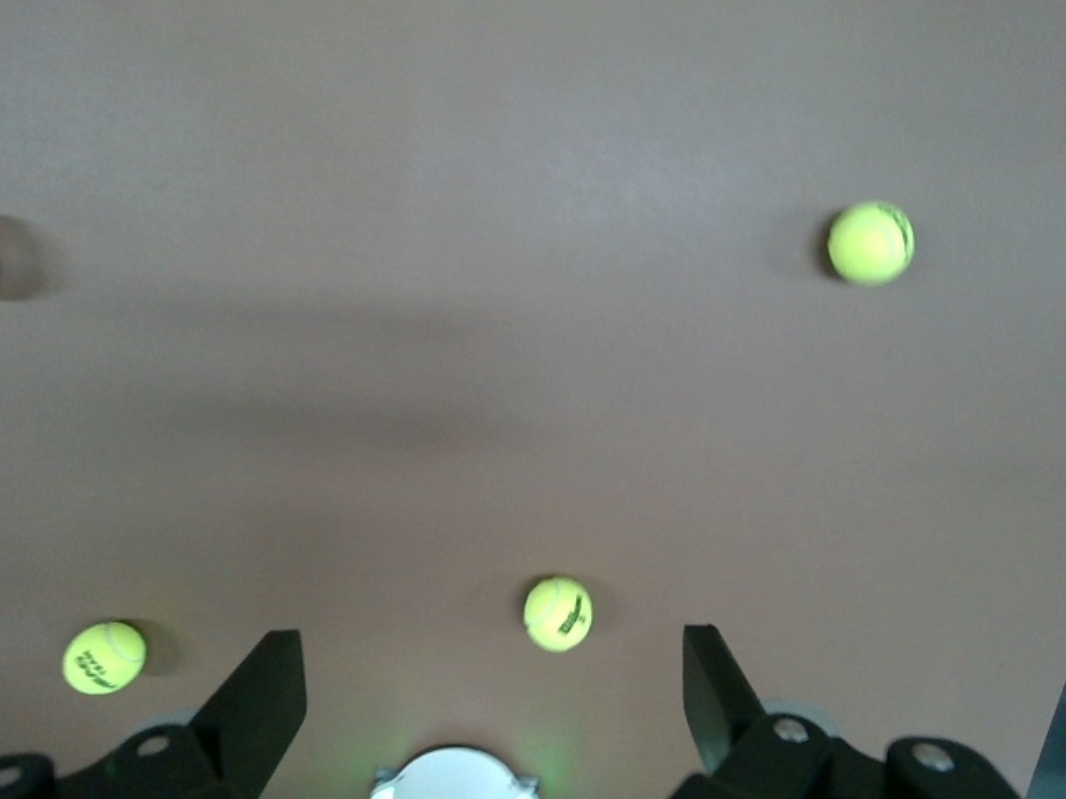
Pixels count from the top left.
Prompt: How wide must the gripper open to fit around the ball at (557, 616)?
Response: Approx. 6.9 centimeters.

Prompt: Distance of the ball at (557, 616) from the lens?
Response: Approx. 62.2 centimeters.

